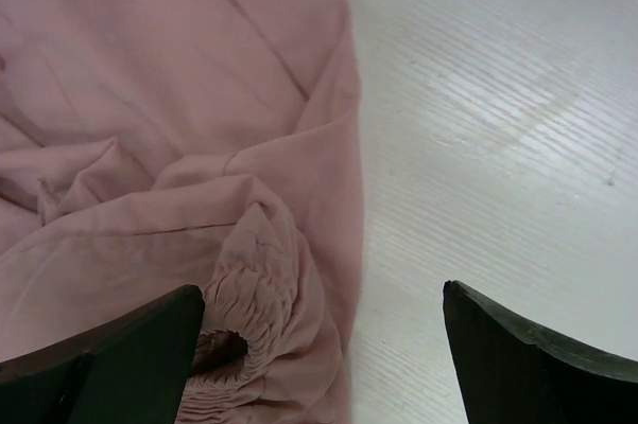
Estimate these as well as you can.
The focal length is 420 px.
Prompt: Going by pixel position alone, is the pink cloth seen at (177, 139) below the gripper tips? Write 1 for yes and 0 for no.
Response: 0

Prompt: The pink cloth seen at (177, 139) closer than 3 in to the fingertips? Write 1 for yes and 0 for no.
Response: 0

